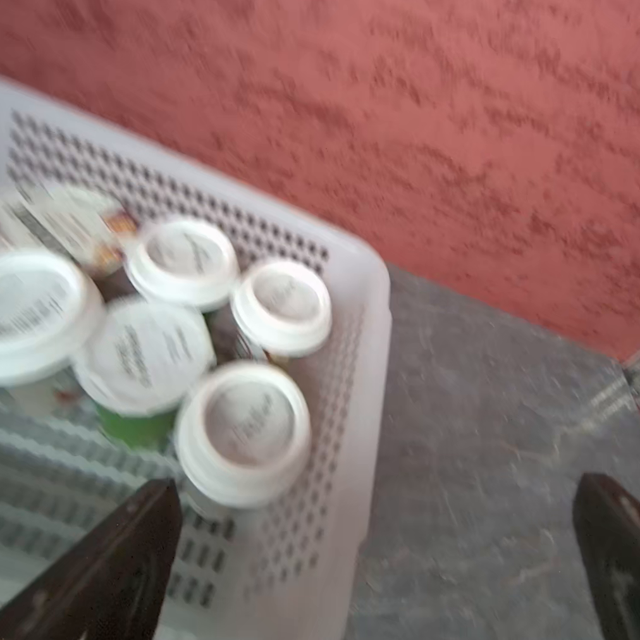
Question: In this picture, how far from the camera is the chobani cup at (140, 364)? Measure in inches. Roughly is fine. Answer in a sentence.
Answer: The camera is separated from the chobani cup at (140, 364) by 10 inches.

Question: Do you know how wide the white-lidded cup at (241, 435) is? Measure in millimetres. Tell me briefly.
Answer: Edge to edge, the white-lidded cup at (241, 435) spans 71 millimetres.

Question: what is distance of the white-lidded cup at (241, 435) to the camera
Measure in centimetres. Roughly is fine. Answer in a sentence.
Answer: Measured from the camera, the white-lidded cup at (241, 435) is 23 centimetres away.

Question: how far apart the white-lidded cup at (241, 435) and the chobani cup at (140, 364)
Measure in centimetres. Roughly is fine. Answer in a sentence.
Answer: The segment joining the white-lidded cup at (241, 435) and the chobani cup at (140, 364) has a length of 7 centimetres.

